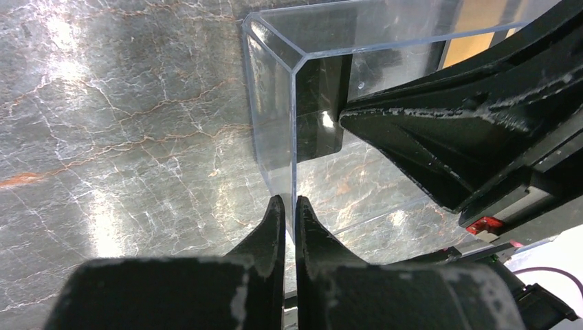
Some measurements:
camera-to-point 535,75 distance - 3.6 inches
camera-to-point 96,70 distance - 4.8 inches
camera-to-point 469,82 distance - 4.9 inches
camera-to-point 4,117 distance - 4.7 inches
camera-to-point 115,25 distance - 4.5 inches
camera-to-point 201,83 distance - 5.6 inches
